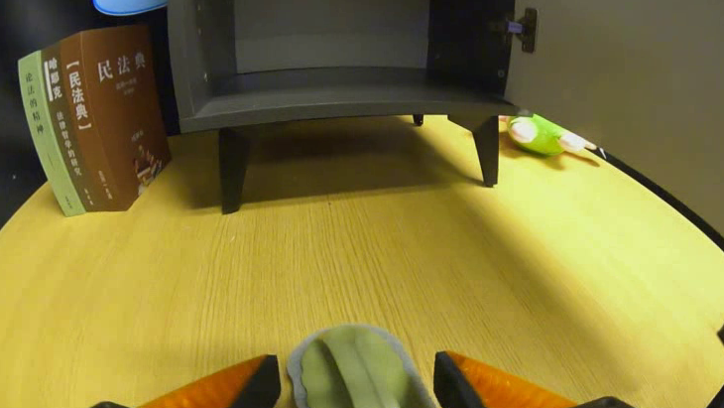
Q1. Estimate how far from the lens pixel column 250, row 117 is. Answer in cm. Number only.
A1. 26.2

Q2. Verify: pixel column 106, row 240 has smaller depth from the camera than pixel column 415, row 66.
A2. yes

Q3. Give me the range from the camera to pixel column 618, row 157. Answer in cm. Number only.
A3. 19.6

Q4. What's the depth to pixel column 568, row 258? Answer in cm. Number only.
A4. 28.5

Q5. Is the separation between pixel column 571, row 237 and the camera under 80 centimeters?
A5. yes

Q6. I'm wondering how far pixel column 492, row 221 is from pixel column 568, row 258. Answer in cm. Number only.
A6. 10.1

